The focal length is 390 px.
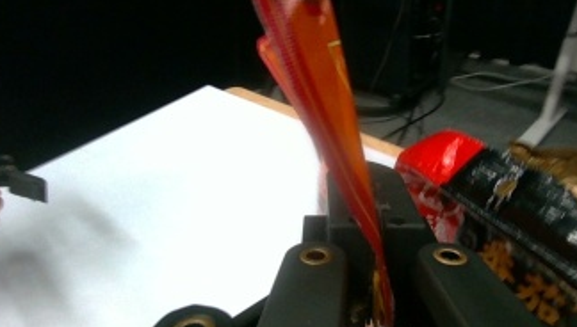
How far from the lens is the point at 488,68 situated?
203.2 cm

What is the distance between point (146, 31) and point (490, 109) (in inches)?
57.85

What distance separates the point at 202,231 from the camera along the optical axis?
18.37 inches

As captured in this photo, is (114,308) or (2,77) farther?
(2,77)

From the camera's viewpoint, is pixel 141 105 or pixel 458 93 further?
pixel 458 93

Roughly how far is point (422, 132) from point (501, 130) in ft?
1.074

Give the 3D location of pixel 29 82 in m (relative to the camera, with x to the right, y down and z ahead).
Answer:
(-0.737, -0.231, 1.177)

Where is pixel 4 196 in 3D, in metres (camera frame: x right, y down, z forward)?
(-0.403, 0.048, 0.585)

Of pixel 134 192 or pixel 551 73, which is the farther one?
pixel 551 73

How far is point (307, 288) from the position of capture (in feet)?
0.207

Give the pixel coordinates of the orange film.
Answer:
(310,63)

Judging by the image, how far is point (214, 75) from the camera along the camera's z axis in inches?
64.18

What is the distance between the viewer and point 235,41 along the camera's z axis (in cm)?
164.5

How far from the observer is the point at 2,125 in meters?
1.165

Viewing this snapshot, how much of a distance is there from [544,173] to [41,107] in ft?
4.476

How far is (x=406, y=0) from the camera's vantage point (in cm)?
146.3

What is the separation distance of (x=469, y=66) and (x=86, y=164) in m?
2.028

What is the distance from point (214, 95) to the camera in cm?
75.9
